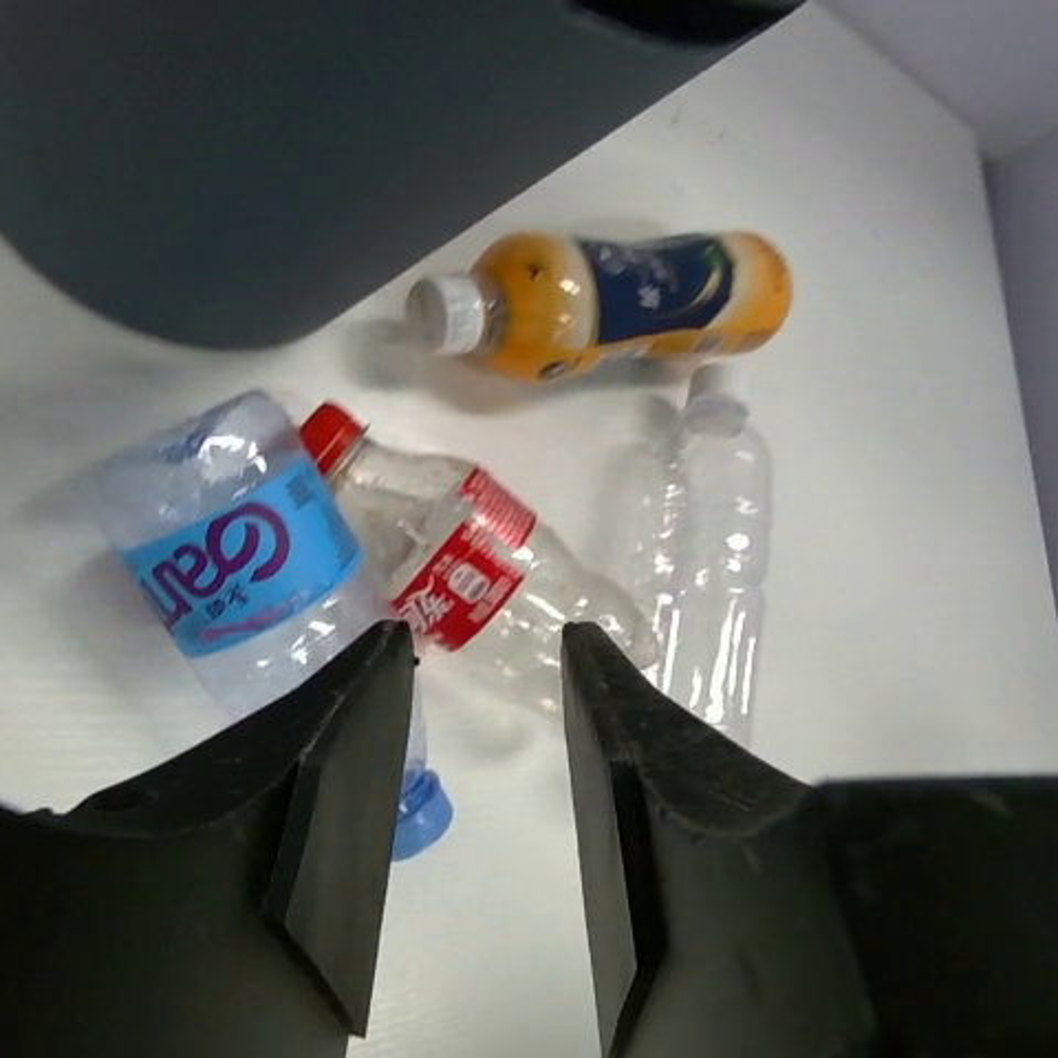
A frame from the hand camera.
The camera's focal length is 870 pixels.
Query: Could you estimate how far the bottle @ x=547, y=307 is from the camera in millimetres? Format: JSON
Result: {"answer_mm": 340}
Query: The bottle @ x=547, y=307 less wide than 20 millimetres? Format: JSON
Result: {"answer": false}
Query: Say the depth of the red cap @ x=331, y=430. (in millimetres) Format: JSON
Result: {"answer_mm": 301}
Query: What's the straight distance from the bottle @ x=547, y=307 over to the red cap @ x=331, y=430 in millimetres? Format: JSON
Result: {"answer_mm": 101}
